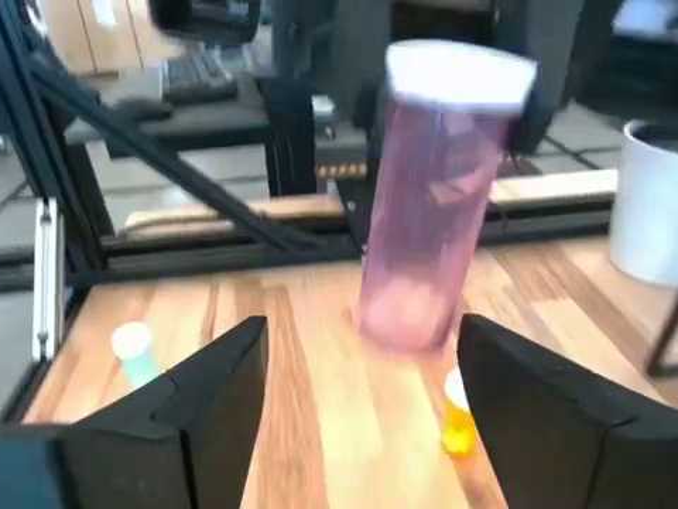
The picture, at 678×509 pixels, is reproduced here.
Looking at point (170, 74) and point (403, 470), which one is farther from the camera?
point (170, 74)

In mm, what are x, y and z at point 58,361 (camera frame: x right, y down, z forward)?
(-256, 97, 404)

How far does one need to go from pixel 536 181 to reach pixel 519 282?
25.5cm

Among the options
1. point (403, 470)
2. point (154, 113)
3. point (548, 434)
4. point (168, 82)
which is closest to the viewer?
point (548, 434)

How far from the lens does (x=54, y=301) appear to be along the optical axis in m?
0.424

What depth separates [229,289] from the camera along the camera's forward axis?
1.616 ft

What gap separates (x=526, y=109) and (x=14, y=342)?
499 mm

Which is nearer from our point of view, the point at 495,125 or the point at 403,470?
the point at 495,125

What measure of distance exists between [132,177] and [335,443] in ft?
9.649

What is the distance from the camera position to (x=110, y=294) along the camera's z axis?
48.8cm

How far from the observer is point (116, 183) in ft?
9.241

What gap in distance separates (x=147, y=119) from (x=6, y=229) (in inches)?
95.75

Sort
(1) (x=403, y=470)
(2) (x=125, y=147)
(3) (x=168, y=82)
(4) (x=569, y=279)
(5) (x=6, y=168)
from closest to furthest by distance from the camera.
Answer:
(1) (x=403, y=470) → (2) (x=125, y=147) → (4) (x=569, y=279) → (3) (x=168, y=82) → (5) (x=6, y=168)

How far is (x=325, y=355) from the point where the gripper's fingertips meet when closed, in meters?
0.304

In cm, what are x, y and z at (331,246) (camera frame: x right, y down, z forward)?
(-0.9, -0.9, 52.5)

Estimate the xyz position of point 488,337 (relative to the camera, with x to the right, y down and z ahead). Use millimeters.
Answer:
(29, 16, 91)

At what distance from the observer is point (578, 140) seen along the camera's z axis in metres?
3.098

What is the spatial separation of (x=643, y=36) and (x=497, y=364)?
121mm

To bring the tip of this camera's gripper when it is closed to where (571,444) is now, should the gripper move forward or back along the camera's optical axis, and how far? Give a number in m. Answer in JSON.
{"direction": "back", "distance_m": 0.044}

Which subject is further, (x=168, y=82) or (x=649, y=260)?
(x=168, y=82)

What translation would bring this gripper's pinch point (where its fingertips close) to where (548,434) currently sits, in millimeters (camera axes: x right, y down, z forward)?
(26, 9, -38)

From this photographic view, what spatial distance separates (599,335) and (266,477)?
315 millimetres

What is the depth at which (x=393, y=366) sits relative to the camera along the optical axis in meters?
0.391

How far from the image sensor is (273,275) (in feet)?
1.687

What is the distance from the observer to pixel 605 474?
0.059 metres

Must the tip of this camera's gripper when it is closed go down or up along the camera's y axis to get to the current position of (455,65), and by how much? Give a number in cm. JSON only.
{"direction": "up", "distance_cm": 5.1}

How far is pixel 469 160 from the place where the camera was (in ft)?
0.276
